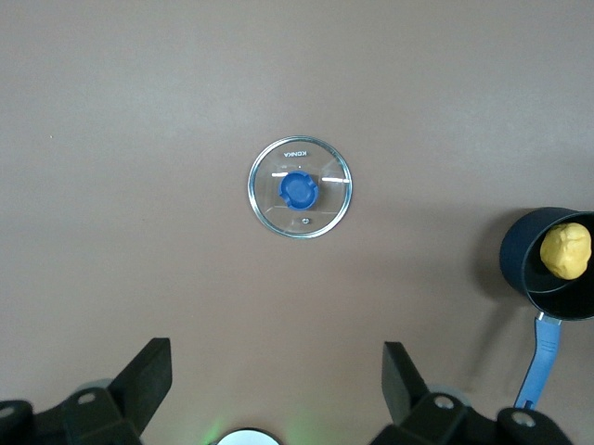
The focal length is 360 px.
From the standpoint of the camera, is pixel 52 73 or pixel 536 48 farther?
pixel 52 73

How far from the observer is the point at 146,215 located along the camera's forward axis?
628 mm

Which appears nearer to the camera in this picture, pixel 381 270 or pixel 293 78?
pixel 293 78

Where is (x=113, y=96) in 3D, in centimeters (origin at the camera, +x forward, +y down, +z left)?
(59.0, -21.4, 30.8)

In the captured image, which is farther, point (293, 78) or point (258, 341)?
point (258, 341)

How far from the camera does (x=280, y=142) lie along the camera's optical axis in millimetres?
592

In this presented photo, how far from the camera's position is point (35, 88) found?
592 mm

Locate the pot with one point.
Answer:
(527, 270)

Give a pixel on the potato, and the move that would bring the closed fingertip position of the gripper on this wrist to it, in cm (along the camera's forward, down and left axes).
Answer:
(566, 250), offset (38.9, -2.5, -42.4)

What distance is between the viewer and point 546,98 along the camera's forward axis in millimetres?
563

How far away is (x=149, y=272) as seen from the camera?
649 mm

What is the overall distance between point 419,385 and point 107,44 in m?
0.67

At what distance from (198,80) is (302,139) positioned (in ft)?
0.63

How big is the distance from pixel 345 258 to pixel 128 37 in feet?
1.66

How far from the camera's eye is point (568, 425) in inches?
26.36

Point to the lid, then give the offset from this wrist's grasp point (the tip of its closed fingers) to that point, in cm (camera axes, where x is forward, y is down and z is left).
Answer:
(300, 187), offset (38.9, -12.2, -1.1)

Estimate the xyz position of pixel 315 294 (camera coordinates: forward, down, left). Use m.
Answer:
(0.644, 0.121, -0.027)

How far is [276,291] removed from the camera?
64.6 cm

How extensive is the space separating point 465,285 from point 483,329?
0.09m

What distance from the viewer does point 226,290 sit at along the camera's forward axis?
64.9 cm
